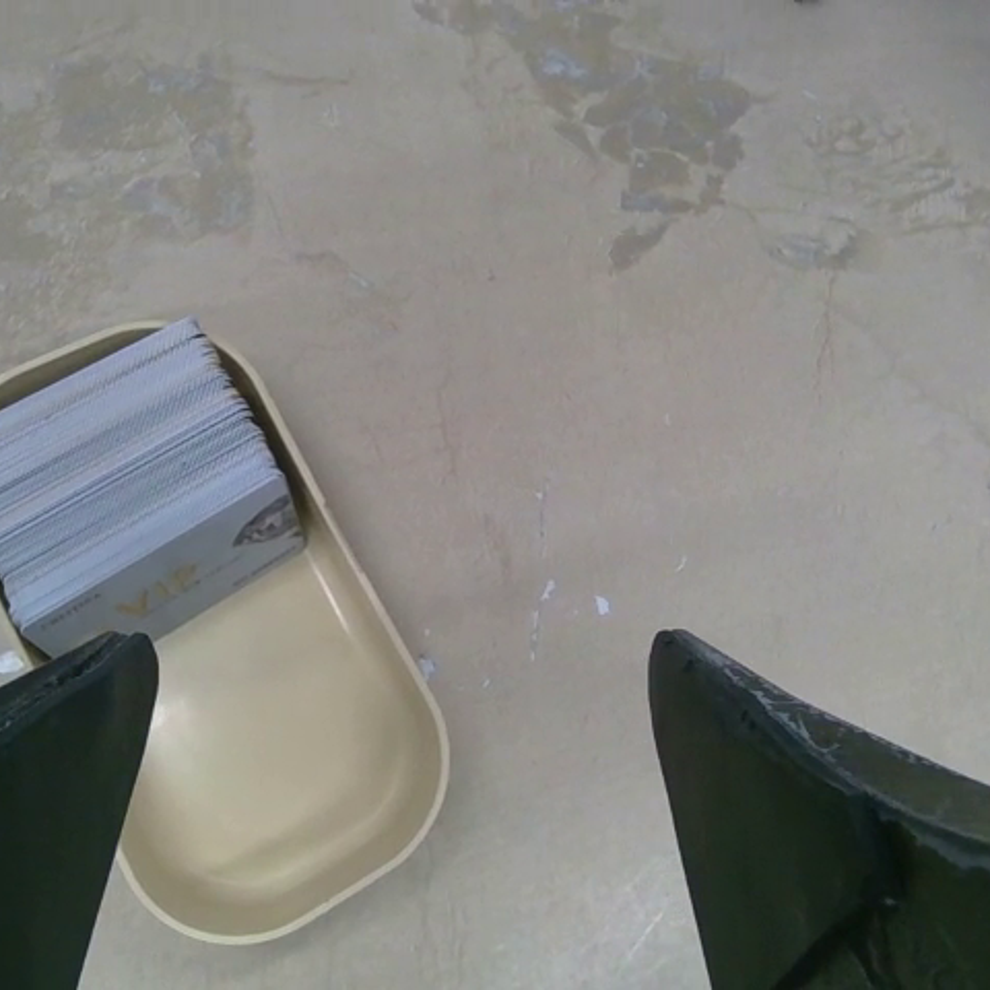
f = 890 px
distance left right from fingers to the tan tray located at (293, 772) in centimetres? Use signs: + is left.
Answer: 4.3
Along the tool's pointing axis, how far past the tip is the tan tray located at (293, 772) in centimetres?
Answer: 5.4
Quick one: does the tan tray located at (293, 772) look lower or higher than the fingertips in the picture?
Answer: lower
